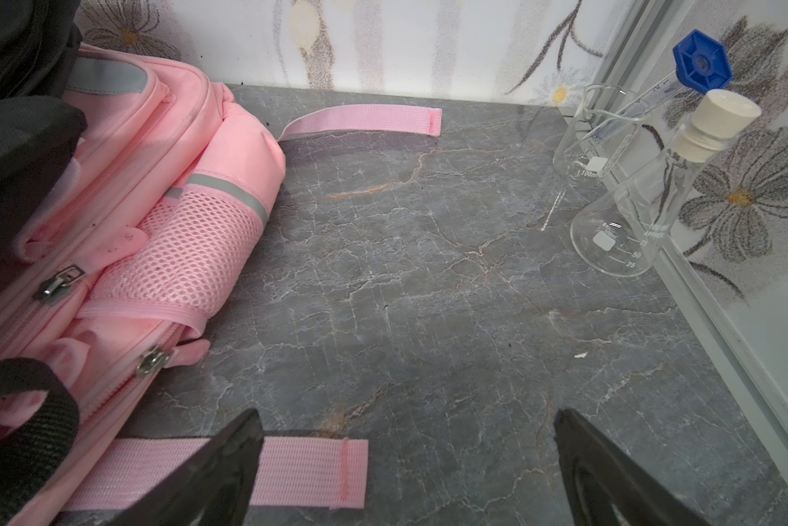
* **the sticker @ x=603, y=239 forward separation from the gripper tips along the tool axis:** 0.162m.
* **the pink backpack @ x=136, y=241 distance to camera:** 0.163m.
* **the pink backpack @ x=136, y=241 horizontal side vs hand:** Left.
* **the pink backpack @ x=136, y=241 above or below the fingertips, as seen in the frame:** Above.
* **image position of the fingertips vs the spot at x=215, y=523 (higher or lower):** Higher.
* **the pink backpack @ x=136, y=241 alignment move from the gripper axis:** 0.149m left / 0.023m up.
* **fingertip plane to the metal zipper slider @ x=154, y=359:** 0.041m.
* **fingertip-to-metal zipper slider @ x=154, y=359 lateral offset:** 0.118m left.
